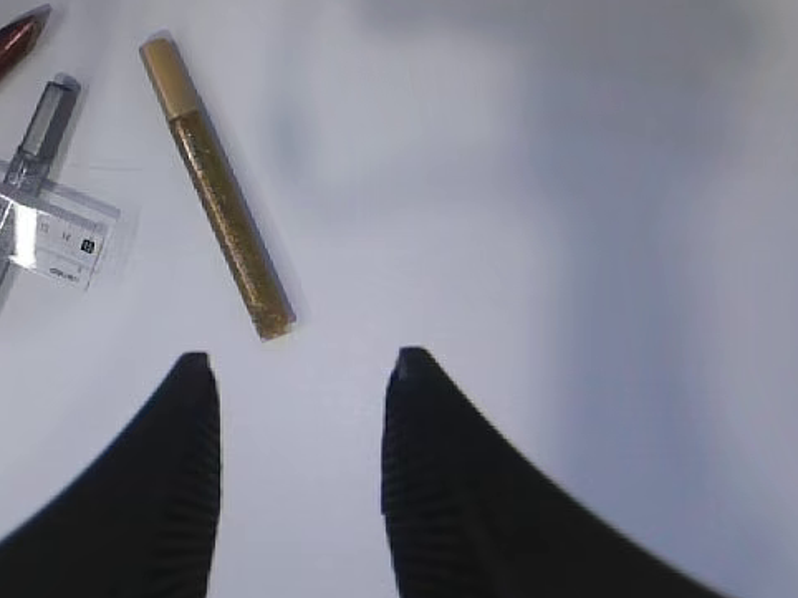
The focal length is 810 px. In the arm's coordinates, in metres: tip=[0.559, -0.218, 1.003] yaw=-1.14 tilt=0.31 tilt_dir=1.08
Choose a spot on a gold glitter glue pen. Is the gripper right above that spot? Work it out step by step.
Gold glitter glue pen: pixel (189, 123)
Going straight down, the gripper lands at: (383, 172)
Gap right in the picture: about -0.077 m
Gap up in the picture: about 0.019 m
Picture right, in the arm's axes = (cos(yaw), sin(yaw)) = (cos(-1.14), sin(-1.14)) = (0.418, -0.909)
Picture up, in the arm's axes = (-sin(yaw), cos(yaw)) = (0.909, 0.418)
Move = gap right * picture right + gap up * picture up = -0.077 * (0.418, -0.909) + 0.019 * (0.909, 0.418) = (-0.015, 0.078) m
Goal = tip + move = (0.559, -0.218) + (-0.015, 0.078) = (0.544, -0.140) m
Distance to move = sqrt((-0.015)^2 + 0.078^2) = 0.079 m
Lined up (within 0.02 m)? 0.079 >= 0.02, so no
